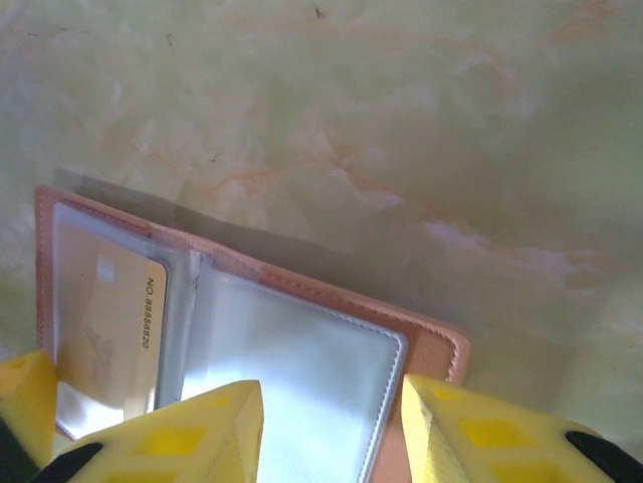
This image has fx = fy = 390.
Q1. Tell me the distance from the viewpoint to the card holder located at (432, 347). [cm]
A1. Roughly 10.5 cm.

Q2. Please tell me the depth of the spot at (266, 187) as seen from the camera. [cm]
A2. Roughly 12.0 cm.

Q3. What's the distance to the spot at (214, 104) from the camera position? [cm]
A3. Roughly 12.4 cm.

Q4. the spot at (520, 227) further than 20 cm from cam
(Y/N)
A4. N.

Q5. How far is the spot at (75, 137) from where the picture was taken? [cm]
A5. Roughly 14.8 cm.

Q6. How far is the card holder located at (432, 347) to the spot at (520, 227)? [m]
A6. Roughly 0.038 m.

